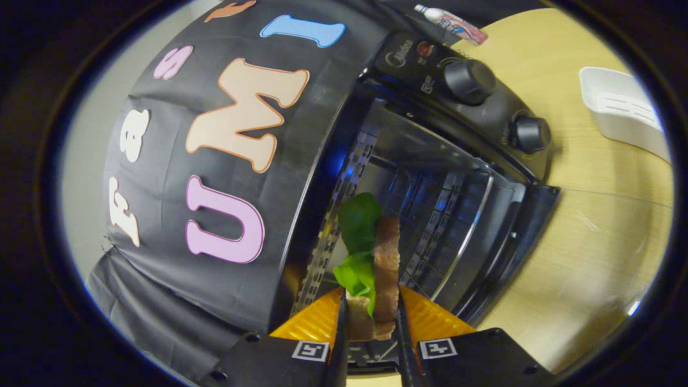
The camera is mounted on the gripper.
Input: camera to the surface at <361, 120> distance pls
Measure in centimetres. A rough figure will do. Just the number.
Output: 11
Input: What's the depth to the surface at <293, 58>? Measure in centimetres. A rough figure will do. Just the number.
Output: 52
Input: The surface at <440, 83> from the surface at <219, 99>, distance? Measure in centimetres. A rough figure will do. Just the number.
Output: 68
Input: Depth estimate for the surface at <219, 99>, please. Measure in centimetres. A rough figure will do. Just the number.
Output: 52
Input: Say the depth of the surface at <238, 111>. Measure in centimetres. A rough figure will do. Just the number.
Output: 54
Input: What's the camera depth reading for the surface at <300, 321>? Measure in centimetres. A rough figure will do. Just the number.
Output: 8
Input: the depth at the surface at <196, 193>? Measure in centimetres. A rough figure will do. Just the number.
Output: 57
